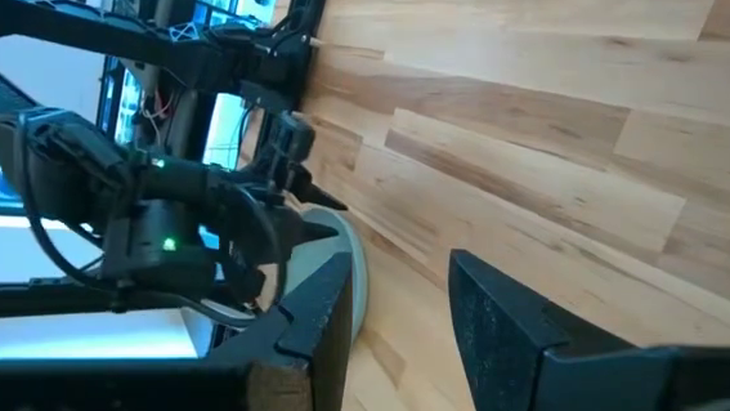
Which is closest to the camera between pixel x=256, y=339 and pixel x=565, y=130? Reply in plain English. Depth-wise, of pixel x=256, y=339 and pixel x=565, y=130, the nearer is pixel x=256, y=339.
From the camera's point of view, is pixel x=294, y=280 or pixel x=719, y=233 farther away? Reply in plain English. Comparing how far pixel x=719, y=233 and pixel x=294, y=280 are from the camera, the farther is pixel x=294, y=280.
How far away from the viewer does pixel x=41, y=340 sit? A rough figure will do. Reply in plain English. In camera coordinates, pixel x=41, y=340 has a depth of 276 centimetres.
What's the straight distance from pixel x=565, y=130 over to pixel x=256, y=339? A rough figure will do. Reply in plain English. The distance from pixel x=565, y=130 to pixel x=256, y=339 is 30 centimetres.
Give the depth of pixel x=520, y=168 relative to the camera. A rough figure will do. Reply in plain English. The camera's distance to pixel x=520, y=168 comes out to 33 centimetres.
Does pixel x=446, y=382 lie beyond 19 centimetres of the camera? Yes
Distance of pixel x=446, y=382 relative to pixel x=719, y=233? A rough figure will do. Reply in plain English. The real-world distance between pixel x=719, y=233 and pixel x=446, y=382 is approximately 23 centimetres.
